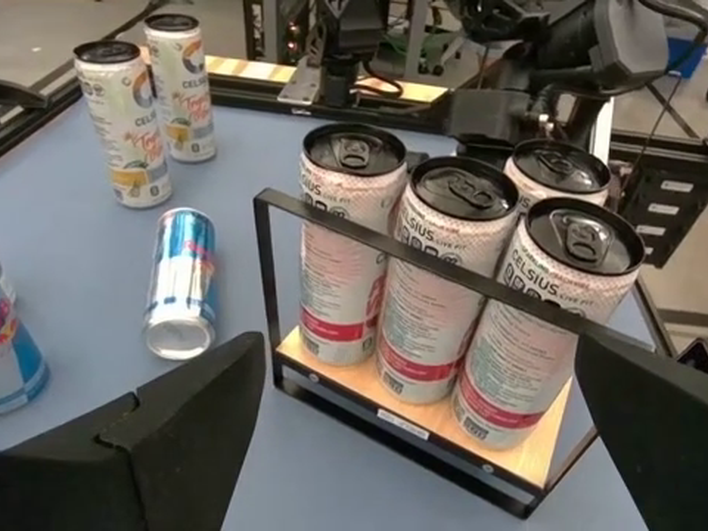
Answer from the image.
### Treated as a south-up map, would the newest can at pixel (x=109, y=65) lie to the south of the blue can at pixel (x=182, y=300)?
yes

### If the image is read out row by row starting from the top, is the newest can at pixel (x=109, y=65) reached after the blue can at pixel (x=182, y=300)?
no

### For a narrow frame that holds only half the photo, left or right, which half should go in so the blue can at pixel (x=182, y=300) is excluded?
right

